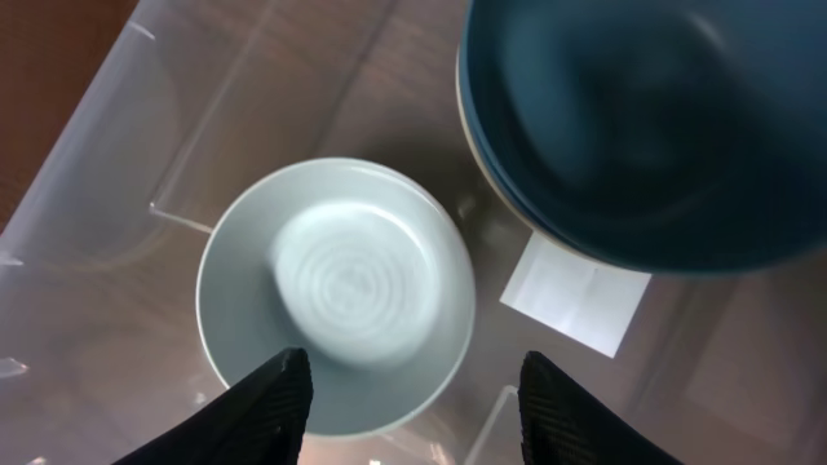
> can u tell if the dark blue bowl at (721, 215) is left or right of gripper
right
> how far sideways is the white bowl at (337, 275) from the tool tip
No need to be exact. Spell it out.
left forty millimetres
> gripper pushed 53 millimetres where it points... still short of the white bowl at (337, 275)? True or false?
true
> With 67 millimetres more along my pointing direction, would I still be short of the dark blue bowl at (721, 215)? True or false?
true
